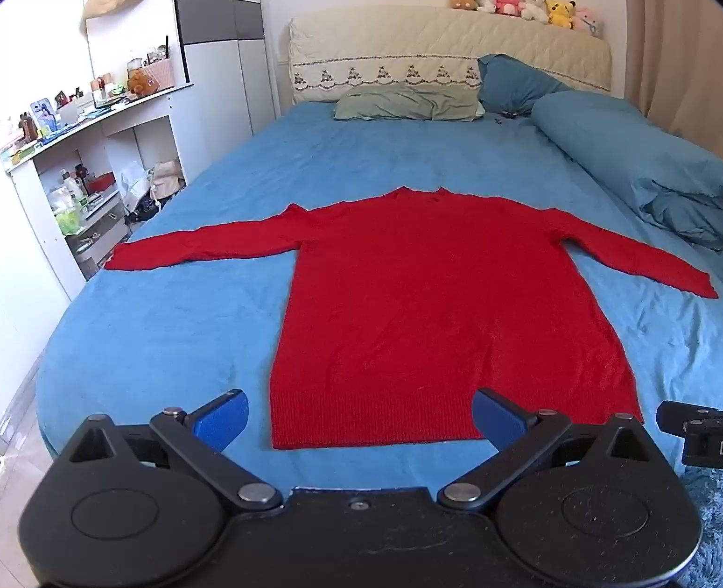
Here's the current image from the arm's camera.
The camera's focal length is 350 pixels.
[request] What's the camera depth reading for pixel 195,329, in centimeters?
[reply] The camera is separated from pixel 195,329 by 41.0 centimeters.
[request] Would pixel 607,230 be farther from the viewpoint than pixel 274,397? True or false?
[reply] true
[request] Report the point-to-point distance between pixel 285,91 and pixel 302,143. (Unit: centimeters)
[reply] A string stretched from pixel 285,91 to pixel 302,143 would measure 99.2 centimeters.
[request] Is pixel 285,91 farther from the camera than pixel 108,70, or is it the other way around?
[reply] Between pixel 108,70 and pixel 285,91, the one that lies farther from the camera is pixel 285,91.
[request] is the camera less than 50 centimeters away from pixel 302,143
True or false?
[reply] false
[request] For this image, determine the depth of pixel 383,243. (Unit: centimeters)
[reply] The range from the camera to pixel 383,243 is 53.2 centimeters.
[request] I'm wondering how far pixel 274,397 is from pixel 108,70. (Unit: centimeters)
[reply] In the real scene, pixel 108,70 and pixel 274,397 are separated by 139.1 centimeters, point to point.
